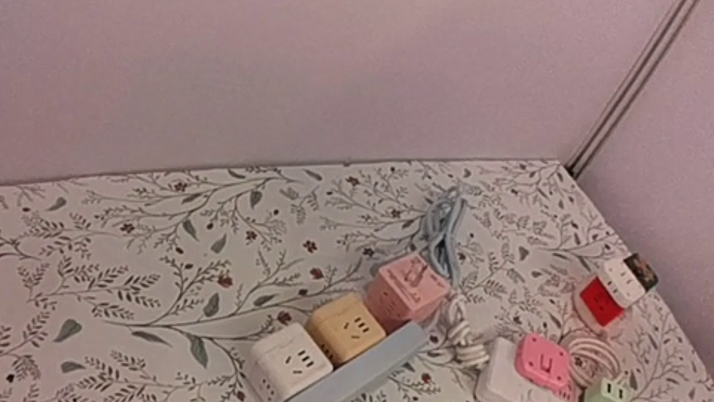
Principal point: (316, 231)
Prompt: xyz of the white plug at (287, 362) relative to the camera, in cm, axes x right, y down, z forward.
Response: (-2.3, 11.2, 42.9)

